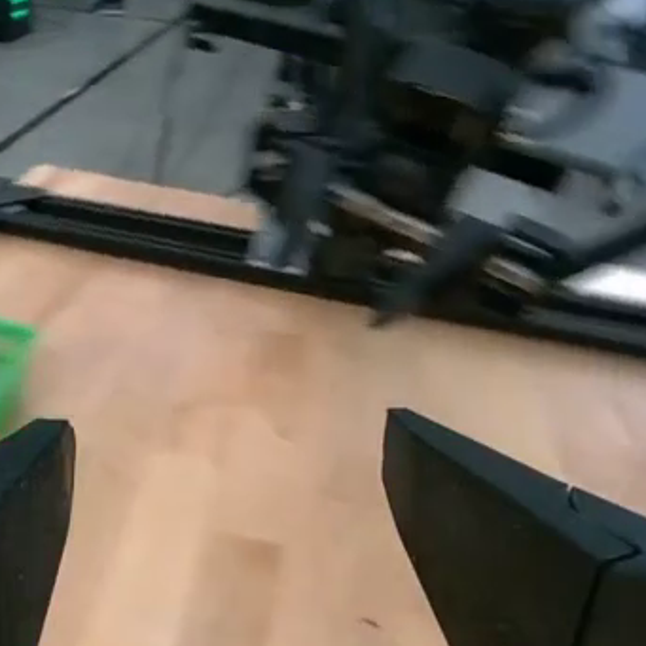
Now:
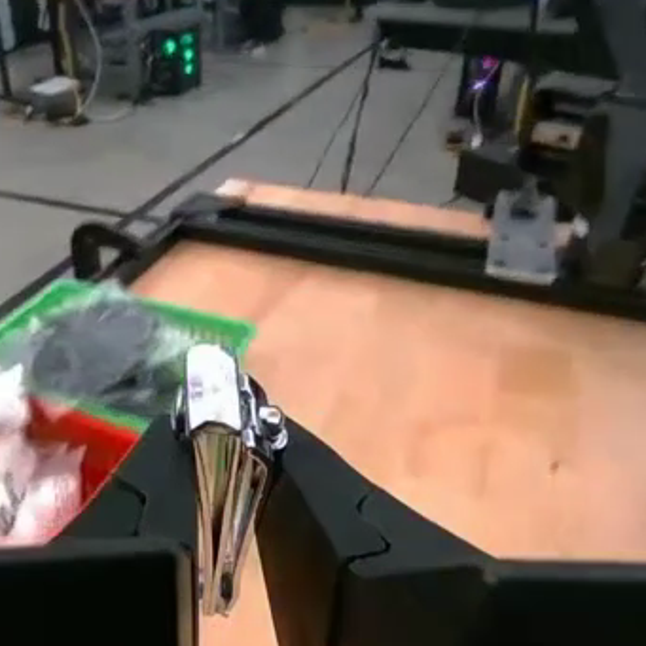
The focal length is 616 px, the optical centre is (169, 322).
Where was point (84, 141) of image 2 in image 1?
out of view
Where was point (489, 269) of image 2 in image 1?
[255, 263]
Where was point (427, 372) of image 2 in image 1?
[193, 358]
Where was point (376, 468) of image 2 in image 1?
[140, 448]
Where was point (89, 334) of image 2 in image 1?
out of view
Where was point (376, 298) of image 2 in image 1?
[161, 290]
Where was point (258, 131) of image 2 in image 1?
[93, 85]
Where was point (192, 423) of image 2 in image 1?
moved
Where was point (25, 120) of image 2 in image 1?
out of view
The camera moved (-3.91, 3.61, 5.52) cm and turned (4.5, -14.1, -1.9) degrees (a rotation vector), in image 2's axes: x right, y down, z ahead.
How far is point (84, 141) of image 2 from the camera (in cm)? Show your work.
Match in image 1: out of view, so can't triangulate
Depth ≈ 380.5 cm
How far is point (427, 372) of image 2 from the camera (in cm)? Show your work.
Match in image 1: (193, 358)
Lens distortion: small
Corrected for the turn = (193, 358) rotated by (-4.5, 14.1, 1.9) degrees = (348, 413)
Parallax in x = 348 - 427 = -79 px
Pixels from centre = 348 - 169 = 179 px
Depth = (focal length · move right - pixels from centre · move ahead) / parallax = (616 · (-3.91) - 179 · 5.52) / (-79) = (-2408.56 - 988.08) / (-79) = -3396.64 / (-79) = 43.0 cm
